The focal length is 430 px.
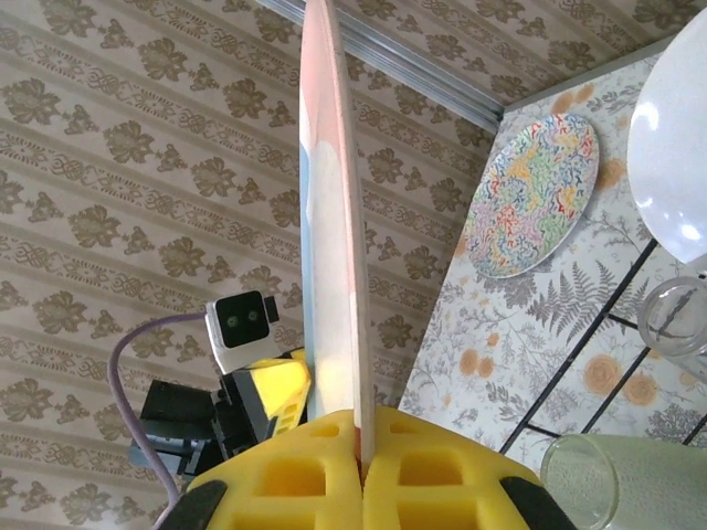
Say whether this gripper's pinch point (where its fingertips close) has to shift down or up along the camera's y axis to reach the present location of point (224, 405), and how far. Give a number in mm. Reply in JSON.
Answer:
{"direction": "down", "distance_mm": 71}

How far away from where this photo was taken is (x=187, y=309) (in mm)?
714

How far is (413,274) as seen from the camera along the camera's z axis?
835mm

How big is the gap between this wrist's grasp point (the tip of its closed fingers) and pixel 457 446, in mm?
27

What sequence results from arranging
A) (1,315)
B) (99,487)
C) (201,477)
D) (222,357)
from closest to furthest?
(201,477) → (222,357) → (1,315) → (99,487)

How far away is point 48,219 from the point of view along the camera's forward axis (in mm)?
644

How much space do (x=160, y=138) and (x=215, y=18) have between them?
0.216 meters

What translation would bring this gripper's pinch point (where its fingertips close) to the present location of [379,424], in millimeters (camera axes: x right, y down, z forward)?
(3, -5, -12)

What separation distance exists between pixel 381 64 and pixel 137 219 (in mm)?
495

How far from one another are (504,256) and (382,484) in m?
0.609

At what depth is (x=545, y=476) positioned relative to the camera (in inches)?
11.31

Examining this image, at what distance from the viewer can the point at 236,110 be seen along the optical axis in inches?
28.11

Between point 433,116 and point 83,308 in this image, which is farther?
point 433,116

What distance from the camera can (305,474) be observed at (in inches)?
2.82

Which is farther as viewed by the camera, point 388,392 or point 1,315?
point 388,392

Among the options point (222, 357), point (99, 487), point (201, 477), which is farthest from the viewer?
point (99, 487)

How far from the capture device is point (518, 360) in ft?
1.761

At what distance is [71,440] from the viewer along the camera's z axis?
0.676 meters

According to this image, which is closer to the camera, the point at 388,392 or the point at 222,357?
the point at 222,357

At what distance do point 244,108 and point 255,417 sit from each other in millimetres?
575

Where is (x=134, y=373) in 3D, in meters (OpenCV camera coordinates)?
(-0.363, 0.178, 0.699)

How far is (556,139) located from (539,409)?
37.5 cm

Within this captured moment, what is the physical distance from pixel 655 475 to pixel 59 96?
822 mm

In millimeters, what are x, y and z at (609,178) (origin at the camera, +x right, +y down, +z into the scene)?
(300, -102, 507)

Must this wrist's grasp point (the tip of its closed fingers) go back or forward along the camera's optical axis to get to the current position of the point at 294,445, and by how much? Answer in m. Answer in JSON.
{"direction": "back", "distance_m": 0.019}

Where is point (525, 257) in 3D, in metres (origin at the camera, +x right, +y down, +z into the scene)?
(0.230, -0.009, 0.586)

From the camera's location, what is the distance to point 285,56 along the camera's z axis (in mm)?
731
